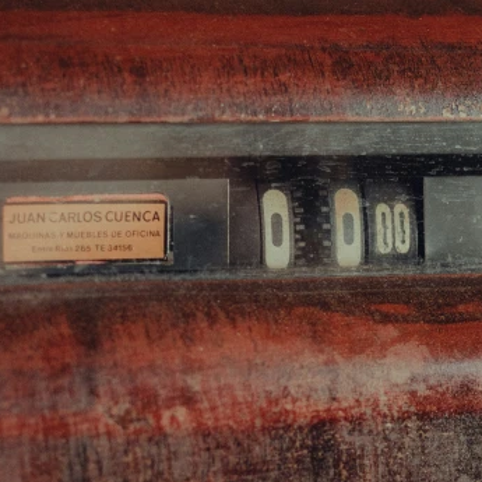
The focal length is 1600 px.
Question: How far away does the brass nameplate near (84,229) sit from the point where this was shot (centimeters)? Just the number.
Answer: 52.5

